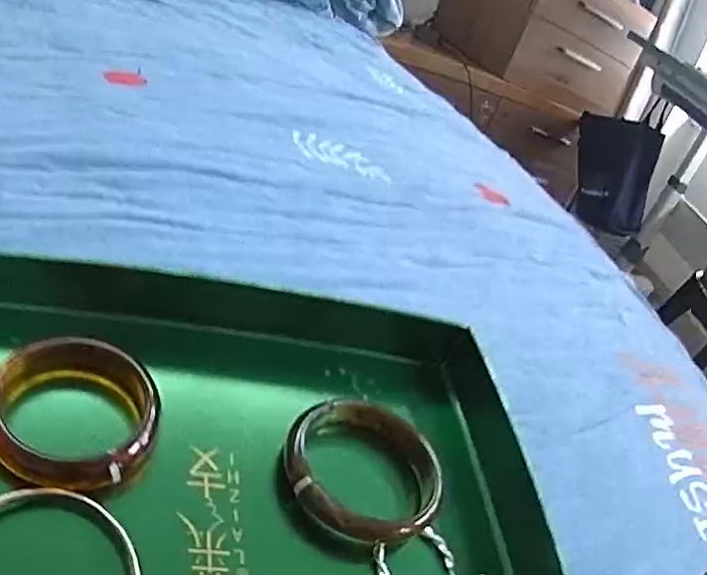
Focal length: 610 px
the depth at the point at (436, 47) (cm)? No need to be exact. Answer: 160
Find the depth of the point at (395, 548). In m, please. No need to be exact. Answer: 0.25
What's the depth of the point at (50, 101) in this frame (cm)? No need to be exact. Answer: 47
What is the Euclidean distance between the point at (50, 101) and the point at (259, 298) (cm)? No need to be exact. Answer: 32
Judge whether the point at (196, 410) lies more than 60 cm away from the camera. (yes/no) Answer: no
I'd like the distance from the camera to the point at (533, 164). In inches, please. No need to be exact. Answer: 72
